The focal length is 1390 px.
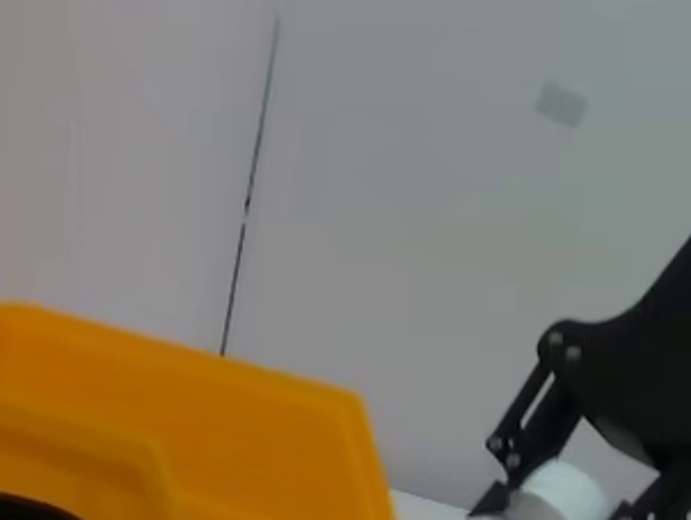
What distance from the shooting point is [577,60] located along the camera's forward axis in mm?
870

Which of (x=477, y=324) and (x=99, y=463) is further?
(x=477, y=324)

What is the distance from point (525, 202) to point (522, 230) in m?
0.02

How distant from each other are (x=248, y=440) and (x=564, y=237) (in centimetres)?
35.5

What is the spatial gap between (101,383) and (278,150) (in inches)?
14.04

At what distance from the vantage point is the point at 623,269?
0.86 meters

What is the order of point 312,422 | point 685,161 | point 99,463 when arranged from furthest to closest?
point 685,161 → point 312,422 → point 99,463

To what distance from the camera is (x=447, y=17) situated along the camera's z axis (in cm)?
89.6

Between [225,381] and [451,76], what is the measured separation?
0.37 meters

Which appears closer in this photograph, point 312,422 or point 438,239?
point 312,422

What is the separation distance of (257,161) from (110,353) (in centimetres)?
35.4

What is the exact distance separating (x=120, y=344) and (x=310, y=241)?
33.8 centimetres

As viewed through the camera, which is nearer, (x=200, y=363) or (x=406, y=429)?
(x=200, y=363)

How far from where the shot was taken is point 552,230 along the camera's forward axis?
0.88 metres

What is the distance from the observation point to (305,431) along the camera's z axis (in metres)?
0.57

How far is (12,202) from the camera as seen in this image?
70.2 cm

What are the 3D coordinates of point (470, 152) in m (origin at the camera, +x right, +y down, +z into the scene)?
(0.080, -0.070, 0.894)

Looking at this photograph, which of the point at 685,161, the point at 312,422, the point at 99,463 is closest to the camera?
the point at 99,463

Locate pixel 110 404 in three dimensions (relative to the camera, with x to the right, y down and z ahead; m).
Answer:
(-0.099, 0.061, 0.605)

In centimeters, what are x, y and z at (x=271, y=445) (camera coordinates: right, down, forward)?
(-3.0, 7.6, 57.8)

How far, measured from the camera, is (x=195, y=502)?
58.8 cm

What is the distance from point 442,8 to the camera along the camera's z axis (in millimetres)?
897

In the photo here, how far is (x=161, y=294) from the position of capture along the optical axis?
0.87 metres
